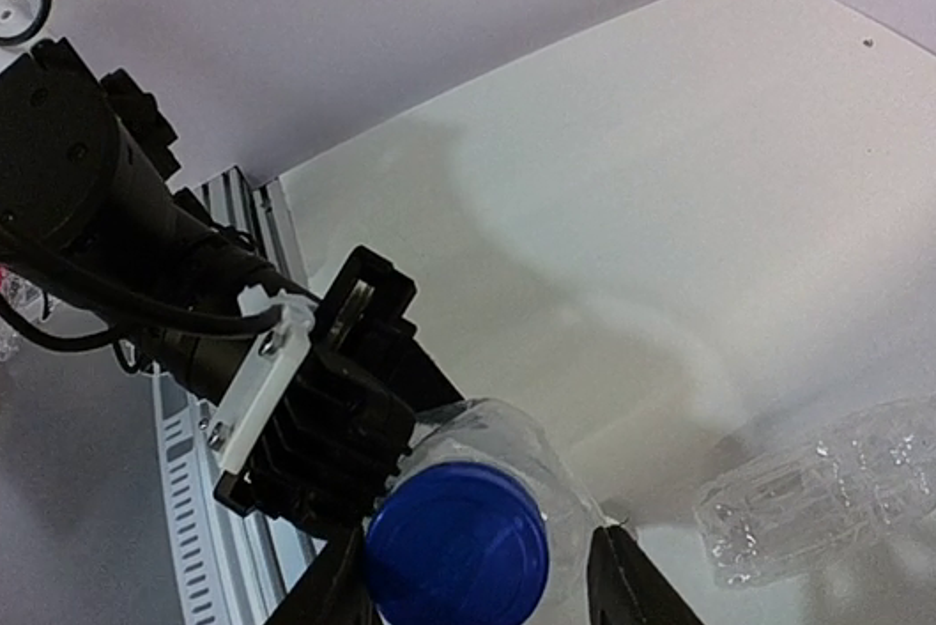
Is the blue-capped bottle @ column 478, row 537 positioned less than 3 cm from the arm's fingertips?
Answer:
Yep.
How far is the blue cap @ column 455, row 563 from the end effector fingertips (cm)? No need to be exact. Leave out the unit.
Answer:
1
